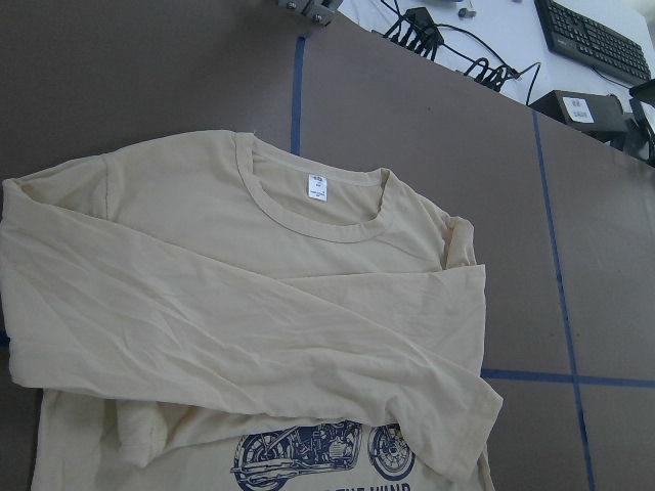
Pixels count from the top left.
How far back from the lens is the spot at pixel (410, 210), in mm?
Estimated at 527 mm.

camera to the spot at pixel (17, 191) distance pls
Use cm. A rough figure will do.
The spot at pixel (17, 191) sits about 33 cm away.

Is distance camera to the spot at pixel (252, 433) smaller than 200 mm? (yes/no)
no

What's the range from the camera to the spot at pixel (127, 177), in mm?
I'd say 377 mm.

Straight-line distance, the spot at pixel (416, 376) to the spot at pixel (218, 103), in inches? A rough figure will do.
approx 12 in

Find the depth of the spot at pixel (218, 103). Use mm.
442 mm.

